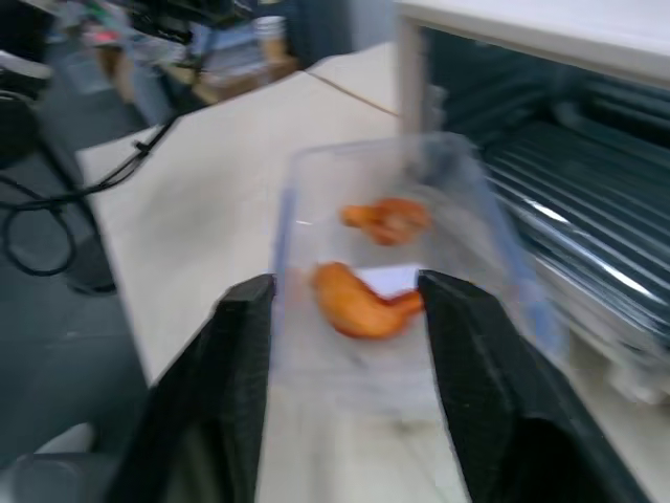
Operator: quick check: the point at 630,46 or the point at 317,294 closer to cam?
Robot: The point at 630,46.
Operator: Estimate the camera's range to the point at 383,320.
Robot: Approx. 275 millimetres.
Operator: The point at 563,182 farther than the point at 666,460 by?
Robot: Approx. 134 millimetres.
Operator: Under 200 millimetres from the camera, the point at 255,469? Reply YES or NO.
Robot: YES.
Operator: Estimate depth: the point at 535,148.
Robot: Approx. 385 millimetres.
